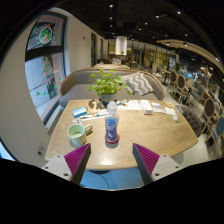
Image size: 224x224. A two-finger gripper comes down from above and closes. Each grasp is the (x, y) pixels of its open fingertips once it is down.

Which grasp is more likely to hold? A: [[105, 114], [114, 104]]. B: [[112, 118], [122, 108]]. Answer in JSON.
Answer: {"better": "A", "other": "slips"}

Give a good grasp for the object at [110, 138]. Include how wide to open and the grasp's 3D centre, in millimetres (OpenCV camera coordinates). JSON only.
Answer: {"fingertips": [[102, 108], [121, 112]], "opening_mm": 82, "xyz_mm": [-3, -4, 362]}

